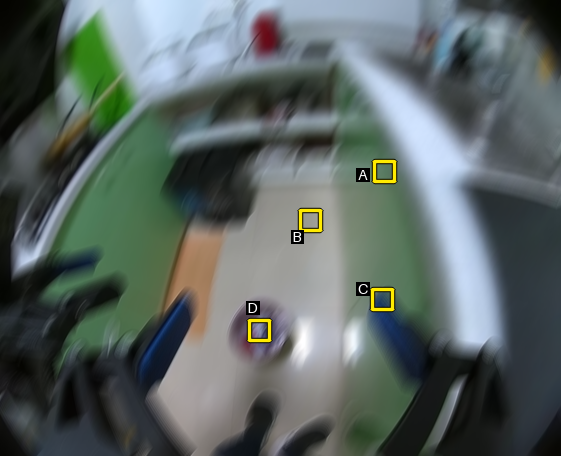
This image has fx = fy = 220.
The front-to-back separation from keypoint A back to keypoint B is 0.874 m.
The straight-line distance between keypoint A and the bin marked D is 0.775 m.
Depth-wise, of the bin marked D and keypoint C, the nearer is keypoint C.
